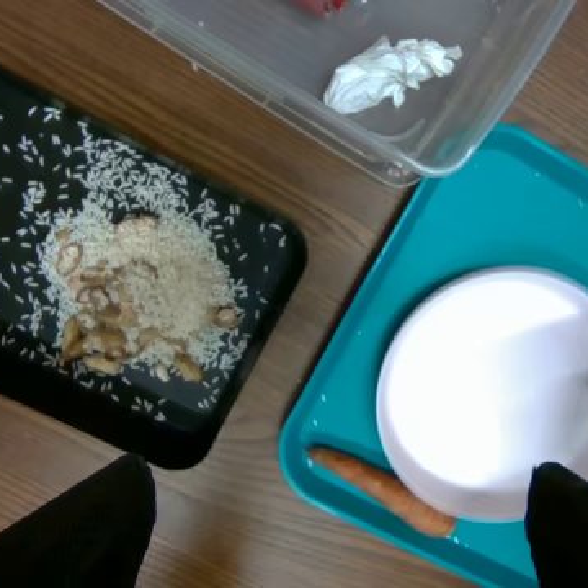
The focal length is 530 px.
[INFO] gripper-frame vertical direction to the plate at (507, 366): down
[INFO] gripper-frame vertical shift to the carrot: down by 22.1 centimetres
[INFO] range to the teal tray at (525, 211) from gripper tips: 32.1 centimetres
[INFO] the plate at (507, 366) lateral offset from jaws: right by 11.8 centimetres
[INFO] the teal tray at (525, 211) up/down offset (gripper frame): down by 3.9 centimetres
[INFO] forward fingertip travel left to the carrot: 21.2 centimetres
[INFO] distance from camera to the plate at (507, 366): 38.2 centimetres
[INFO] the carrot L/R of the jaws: right
